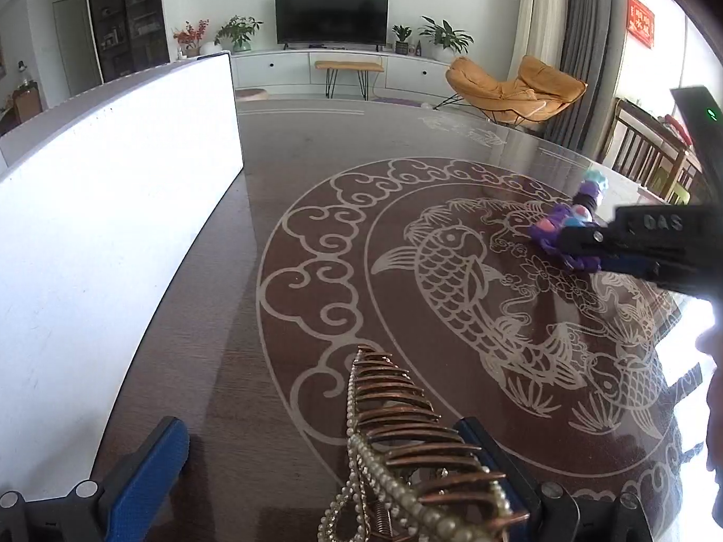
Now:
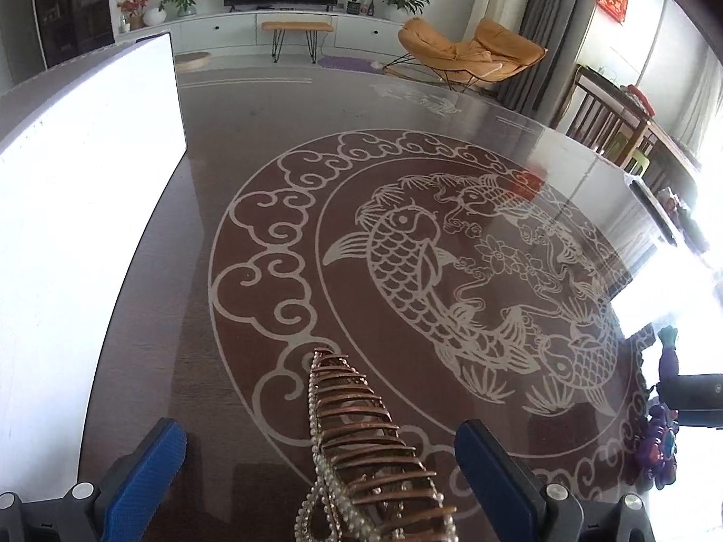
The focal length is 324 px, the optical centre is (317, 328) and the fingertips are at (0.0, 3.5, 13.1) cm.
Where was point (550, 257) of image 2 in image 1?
[595, 279]
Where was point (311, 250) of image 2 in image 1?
[360, 259]
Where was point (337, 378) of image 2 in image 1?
[379, 370]
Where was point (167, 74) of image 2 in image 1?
[226, 92]
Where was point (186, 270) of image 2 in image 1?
[236, 271]
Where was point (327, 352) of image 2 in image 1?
[370, 351]
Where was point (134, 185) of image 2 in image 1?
[193, 190]
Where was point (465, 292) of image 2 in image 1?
[511, 307]
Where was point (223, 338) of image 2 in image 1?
[267, 334]
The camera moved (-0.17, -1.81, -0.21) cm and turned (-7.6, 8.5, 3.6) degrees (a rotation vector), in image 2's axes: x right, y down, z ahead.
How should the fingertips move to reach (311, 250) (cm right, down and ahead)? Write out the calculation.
Match in image 1: (360, 259)
Lens distortion: small
Corrected for the turn = (360, 259) rotated by (7.6, -8.5, -3.6) degrees = (306, 212)
Shift in y = 212 - 250 = -38 px
Pixels from centre = 212 - 328 = -116 px
Depth = (focal length * move down - pixels from centre * move ahead) / shift = (324 * (-1.81) - (-116) * (-0.21)) / (-38) = (-586.44 - 24.36) / (-38) = -610.8 / (-38) = 16.1 cm
Right of the camera = (x - centre x) * depth / focal length = (311 - 317) * 16.1 / 324 = -0.3 cm
Down from the camera = (y - centre y) * depth / focal length = (250 - 328) * 16.1 / 324 = -3.9 cm
Offset = (right, down, depth) - fingertips = (-0.3, -3.9, 16.1) - (0.0, 3.5, 13.1) = (-0.3, -7.4, 3.0) cm
Would the fingertips close on that exact spot? no
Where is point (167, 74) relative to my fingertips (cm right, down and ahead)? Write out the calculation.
Match in image 1: (226, 92)
Lens distortion: too large to triangulate
Depth ≈ 14.3 cm
Right of the camera ≈ -9.6 cm
Down from the camera ≈ -16.3 cm
Offset = (right, down, depth) - fingertips = (-9.6, -16.3, 14.3) - (0.0, 3.5, 13.1) = (-9.6, -19.8, 1.2) cm
Would the fingertips close on that exact spot? no
